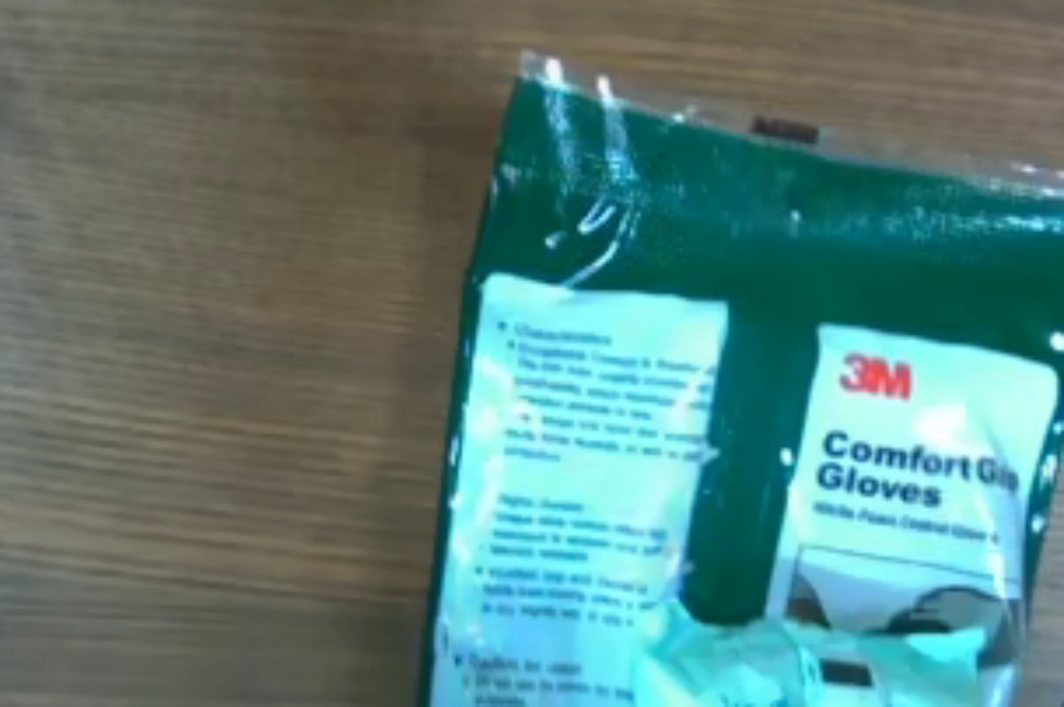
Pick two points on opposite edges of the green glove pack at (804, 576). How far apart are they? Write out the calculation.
Real size ≈ 12.7 cm
Edge pixels: (445, 505), (1025, 621)
Size in pixels = √((1025 - 445)² + (621 - 505)²) = 591 px
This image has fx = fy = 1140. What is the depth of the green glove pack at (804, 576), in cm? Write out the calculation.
Depth = focal length · real size / size in pixels = 1140 · 12.7 / 591 = 24.5 cm
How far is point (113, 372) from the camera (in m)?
0.237
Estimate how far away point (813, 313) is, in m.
0.236
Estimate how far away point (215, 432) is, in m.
0.239
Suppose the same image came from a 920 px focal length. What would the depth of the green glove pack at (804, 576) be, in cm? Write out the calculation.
Depth = focal length · real size / size in pixels = 920 · 12.7 / 591 = 19.8 cm
